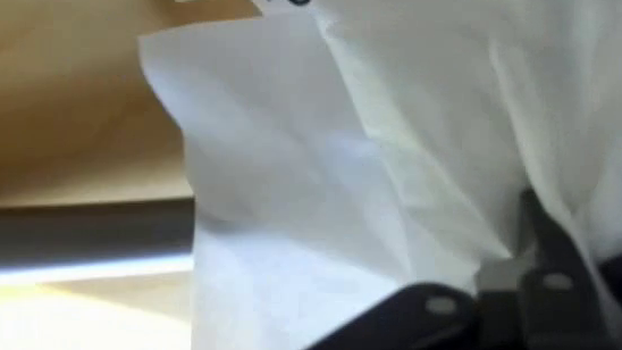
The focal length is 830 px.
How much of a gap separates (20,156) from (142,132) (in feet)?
0.116

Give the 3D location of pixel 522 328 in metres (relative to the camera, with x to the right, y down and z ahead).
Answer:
(0.029, 0.021, 0.111)

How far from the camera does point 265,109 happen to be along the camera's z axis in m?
0.194

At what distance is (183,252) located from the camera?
0.801 feet

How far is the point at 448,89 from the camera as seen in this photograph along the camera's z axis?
15.6cm

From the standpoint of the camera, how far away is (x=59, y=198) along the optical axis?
0.852 ft

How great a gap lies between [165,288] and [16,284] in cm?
4.5

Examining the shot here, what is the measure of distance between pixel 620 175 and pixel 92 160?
16.0 cm

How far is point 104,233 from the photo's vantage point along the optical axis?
24.4cm

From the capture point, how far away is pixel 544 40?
14.6 cm

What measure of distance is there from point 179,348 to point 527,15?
19.0 cm

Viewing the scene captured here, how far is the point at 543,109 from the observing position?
0.145m

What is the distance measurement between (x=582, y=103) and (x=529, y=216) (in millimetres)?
23

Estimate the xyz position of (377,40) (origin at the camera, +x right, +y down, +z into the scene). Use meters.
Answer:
(0.013, -0.026, 0.160)

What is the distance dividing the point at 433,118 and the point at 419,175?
0.012 metres

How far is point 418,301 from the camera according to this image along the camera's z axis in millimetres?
120

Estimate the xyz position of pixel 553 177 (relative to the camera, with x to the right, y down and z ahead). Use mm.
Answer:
(43, 1, 145)

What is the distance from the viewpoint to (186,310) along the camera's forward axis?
28.5cm
